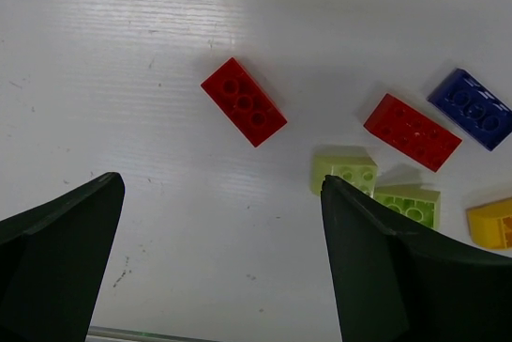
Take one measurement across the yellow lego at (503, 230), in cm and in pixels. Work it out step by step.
Real size ≈ 3.7 cm
Edges: (498, 202), (507, 248)
Apparent size = √((507 - 498)² + (248 - 202)²) = 47 px
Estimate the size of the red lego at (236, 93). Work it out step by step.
Real size ≈ 6.4 cm
Edges: (216, 70), (272, 134)
Apparent size = √((272 - 216)² + (134 - 70)²) = 85 px
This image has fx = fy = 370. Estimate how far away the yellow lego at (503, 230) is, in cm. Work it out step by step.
Depth = focal length × real size / apparent size = 370 × 3.7 / 47 = 29.1 cm
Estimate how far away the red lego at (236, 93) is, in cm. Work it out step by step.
Depth = focal length × real size / apparent size = 370 × 6.4 / 85 = 27.9 cm
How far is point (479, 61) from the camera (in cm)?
27.4
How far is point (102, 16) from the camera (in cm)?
28.0
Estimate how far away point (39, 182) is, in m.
0.328
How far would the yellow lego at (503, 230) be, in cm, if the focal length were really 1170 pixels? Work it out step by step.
Depth = focal length × real size / apparent size = 1170 × 3.7 / 47 = 92.1 cm
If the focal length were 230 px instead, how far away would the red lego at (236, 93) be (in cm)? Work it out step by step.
Depth = focal length × real size / apparent size = 230 × 6.4 / 85 = 17.3 cm
